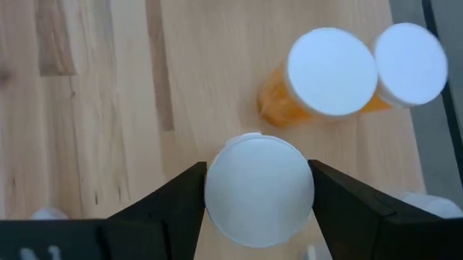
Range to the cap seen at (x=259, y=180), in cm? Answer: 8.8 cm.
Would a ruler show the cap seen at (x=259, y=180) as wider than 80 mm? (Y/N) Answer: N.
